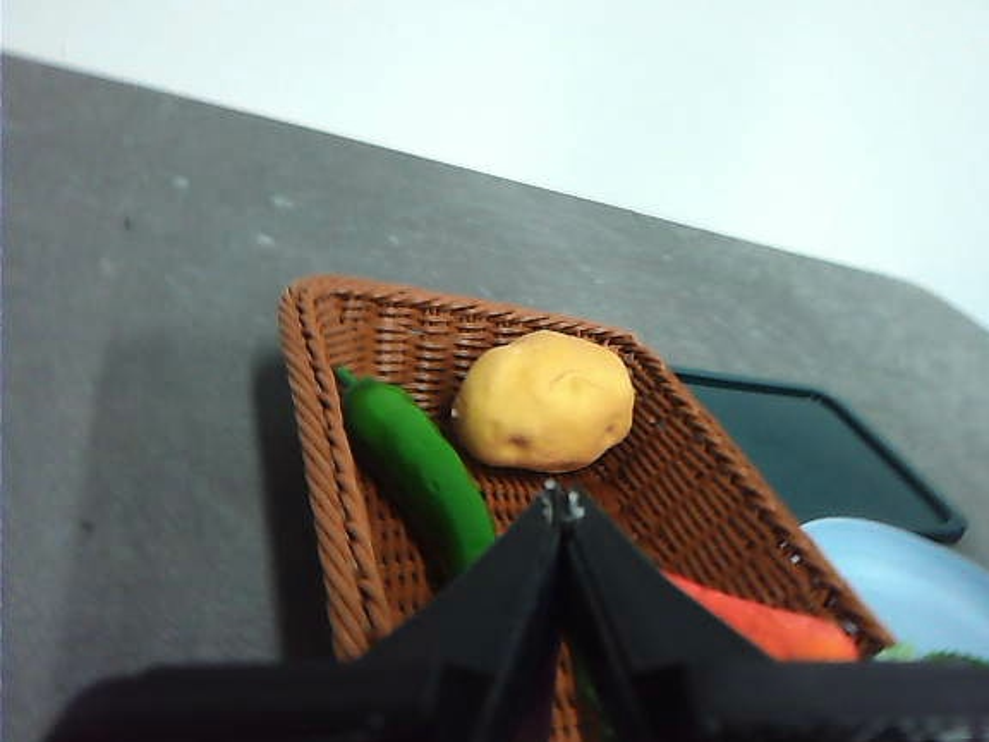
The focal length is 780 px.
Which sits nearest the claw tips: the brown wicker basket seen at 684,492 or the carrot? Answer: carrot
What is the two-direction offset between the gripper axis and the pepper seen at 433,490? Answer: left 4.9 cm, then down 7.9 cm
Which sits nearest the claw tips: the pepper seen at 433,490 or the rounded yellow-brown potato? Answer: pepper
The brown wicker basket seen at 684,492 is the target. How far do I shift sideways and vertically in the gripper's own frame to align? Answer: right 5.5 cm, then down 11.3 cm
